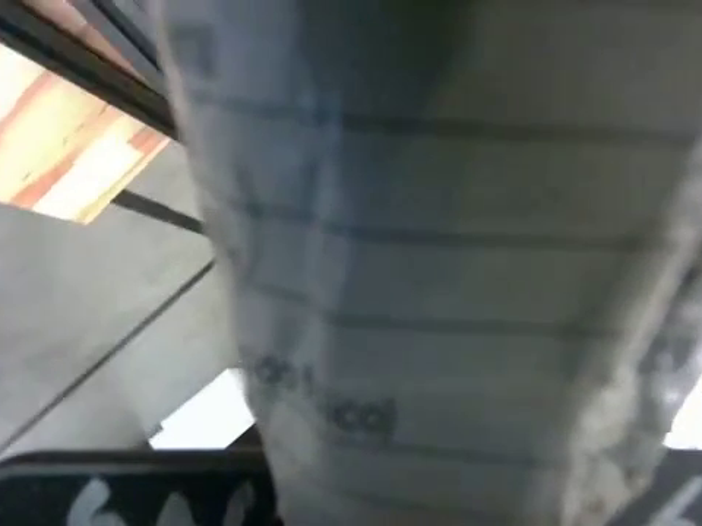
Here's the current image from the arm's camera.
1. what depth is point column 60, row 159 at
Roughly 12.7in.
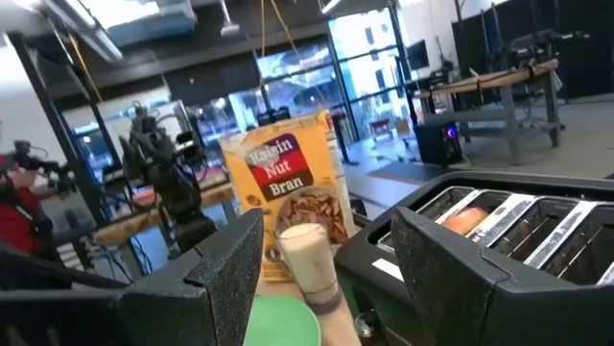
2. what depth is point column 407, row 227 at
Roughly 3.6in.
